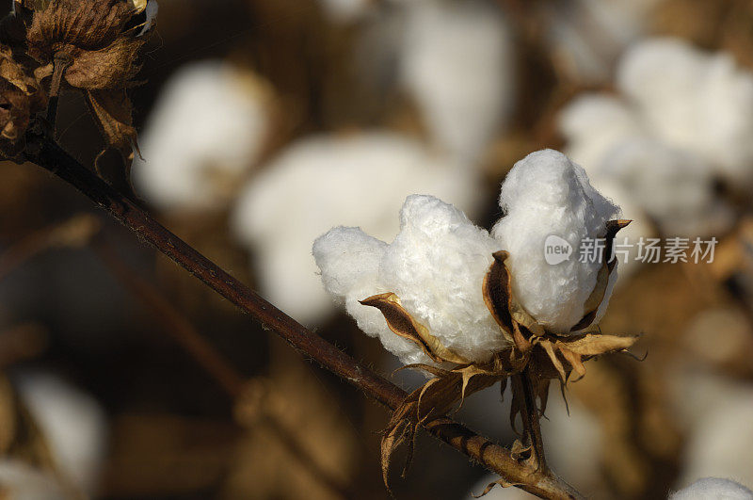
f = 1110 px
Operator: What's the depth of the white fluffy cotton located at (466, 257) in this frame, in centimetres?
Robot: 28.0
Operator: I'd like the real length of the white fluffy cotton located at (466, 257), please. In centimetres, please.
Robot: 7.4
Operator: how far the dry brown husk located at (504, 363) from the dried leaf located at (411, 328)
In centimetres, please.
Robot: 2.6
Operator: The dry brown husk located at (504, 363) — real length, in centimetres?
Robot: 7.4
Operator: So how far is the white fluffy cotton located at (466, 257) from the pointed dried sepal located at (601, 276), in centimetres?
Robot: 3.7
